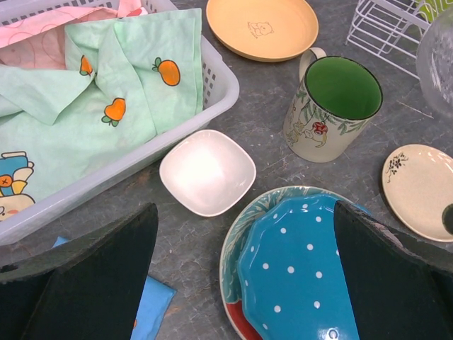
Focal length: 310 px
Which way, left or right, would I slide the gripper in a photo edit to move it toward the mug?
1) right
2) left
1
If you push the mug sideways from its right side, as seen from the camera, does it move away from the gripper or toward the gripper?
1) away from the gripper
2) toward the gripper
2
